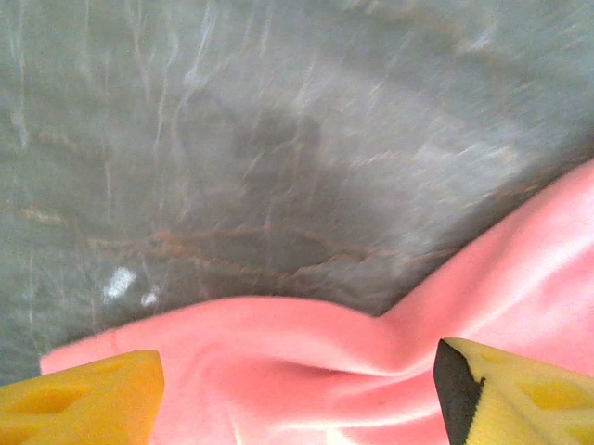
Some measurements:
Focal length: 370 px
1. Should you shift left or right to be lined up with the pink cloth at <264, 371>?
left
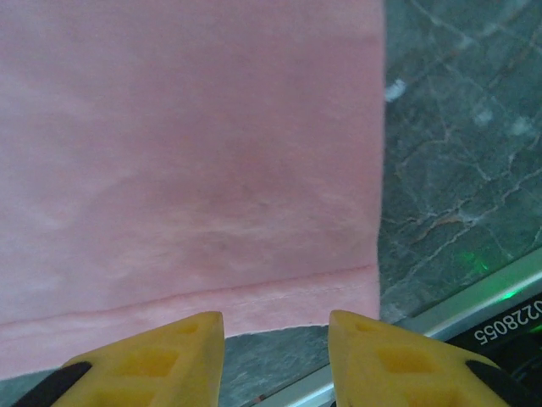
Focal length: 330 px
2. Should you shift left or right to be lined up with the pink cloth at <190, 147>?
left
